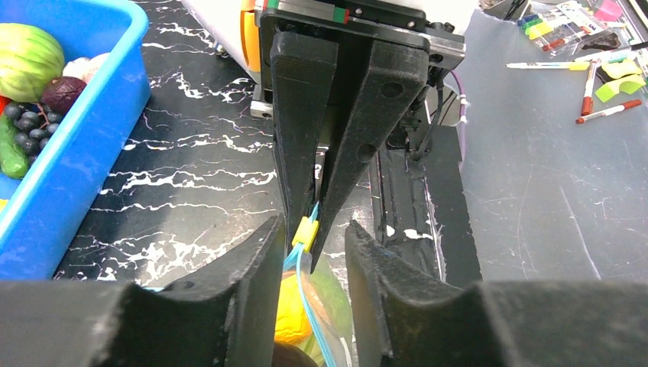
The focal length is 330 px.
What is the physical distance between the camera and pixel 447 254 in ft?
1.395

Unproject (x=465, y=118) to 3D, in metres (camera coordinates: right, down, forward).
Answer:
(0.238, -0.111, 0.531)

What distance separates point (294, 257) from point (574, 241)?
0.472 metres

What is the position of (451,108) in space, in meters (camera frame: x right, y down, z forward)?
(0.218, -0.127, 0.536)

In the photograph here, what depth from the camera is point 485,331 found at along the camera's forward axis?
32 mm

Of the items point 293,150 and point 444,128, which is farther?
point 444,128

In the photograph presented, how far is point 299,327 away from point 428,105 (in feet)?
1.408

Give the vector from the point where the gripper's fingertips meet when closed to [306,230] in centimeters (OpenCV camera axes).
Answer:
(-0.3, 0.2, 0.7)

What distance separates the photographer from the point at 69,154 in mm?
336

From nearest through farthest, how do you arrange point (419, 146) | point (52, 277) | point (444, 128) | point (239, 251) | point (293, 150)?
point (239, 251) < point (293, 150) < point (52, 277) < point (419, 146) < point (444, 128)

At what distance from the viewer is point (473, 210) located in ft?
1.509

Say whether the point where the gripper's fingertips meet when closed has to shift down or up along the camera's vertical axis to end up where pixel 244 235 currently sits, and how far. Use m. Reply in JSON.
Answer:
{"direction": "down", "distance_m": 0.042}

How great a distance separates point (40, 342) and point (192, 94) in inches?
20.58

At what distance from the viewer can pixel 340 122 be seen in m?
0.147

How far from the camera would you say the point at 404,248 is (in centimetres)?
42.7

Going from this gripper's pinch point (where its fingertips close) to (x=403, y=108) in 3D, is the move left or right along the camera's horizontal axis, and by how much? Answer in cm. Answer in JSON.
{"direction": "right", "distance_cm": 3.4}

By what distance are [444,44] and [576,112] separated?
599 millimetres

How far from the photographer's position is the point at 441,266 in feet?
1.373

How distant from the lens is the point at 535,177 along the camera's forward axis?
0.497 meters

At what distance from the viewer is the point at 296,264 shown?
0.166 m

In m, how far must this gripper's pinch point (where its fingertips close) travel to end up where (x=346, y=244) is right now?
0.017

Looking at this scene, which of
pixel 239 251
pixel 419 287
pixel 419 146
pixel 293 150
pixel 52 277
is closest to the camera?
pixel 419 287

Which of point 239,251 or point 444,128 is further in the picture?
point 444,128

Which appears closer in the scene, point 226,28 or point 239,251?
point 239,251

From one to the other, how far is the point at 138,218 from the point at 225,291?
15.57 inches

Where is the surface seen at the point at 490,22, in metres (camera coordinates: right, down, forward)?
(0.342, -0.326, 0.649)

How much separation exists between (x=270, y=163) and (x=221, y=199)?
0.082 metres
